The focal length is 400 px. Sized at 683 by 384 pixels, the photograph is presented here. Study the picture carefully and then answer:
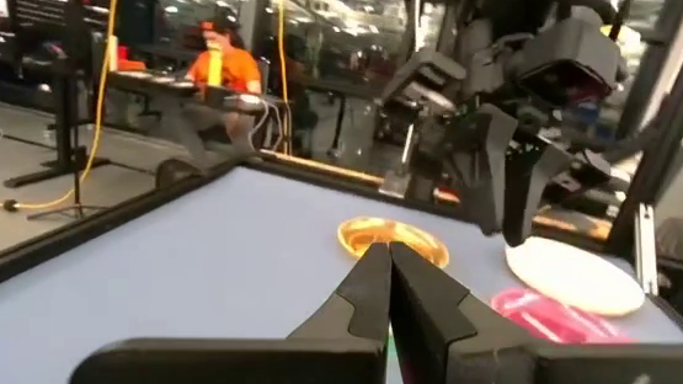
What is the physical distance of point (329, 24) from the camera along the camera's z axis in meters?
3.248

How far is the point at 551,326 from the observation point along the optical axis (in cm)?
45.5

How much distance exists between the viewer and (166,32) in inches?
129.53

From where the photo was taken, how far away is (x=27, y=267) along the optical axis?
0.376 meters

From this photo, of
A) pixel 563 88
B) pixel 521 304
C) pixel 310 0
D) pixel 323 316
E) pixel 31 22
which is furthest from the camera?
pixel 310 0

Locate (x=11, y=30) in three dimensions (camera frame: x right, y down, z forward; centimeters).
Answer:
(-165.6, -81.3, 200.0)

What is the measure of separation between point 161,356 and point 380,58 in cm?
344.2

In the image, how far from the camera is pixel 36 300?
34.0cm

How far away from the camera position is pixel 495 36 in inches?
12.52

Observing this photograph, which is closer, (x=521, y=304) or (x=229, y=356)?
(x=229, y=356)

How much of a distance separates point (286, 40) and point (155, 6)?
1082 millimetres

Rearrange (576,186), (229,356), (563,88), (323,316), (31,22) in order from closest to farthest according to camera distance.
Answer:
(229,356) → (323,316) → (563,88) → (576,186) → (31,22)

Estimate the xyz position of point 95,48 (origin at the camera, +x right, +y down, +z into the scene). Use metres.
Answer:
(-1.272, -0.741, 2.053)

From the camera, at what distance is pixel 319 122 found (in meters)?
3.470

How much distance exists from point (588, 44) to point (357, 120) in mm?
3233

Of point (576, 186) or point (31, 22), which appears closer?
point (576, 186)

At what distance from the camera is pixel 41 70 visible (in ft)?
6.697

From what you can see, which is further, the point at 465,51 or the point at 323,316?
the point at 465,51

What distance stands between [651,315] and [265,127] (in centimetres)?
205.8

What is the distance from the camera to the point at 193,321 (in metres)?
0.353

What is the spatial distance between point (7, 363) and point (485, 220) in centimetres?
34.1

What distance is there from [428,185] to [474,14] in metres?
0.460

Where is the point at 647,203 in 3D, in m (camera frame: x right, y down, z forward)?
(0.545, 0.021, 0.692)
